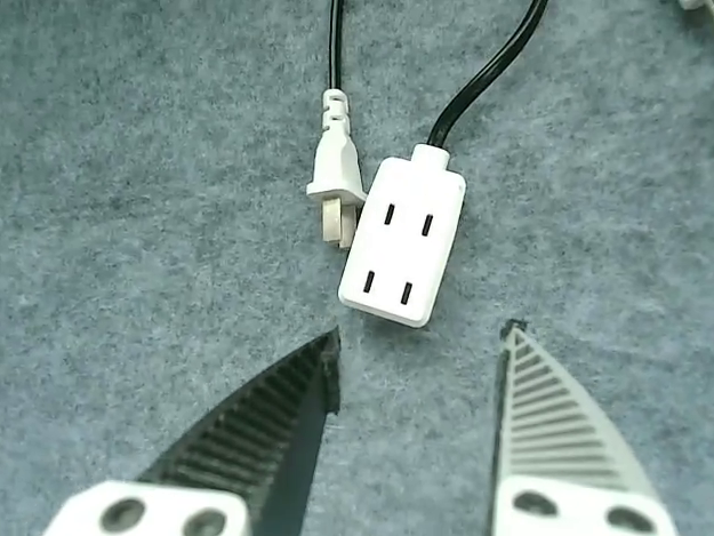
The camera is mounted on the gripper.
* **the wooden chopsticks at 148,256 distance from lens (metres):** no wooden chopsticks in view
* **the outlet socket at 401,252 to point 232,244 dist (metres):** 0.07
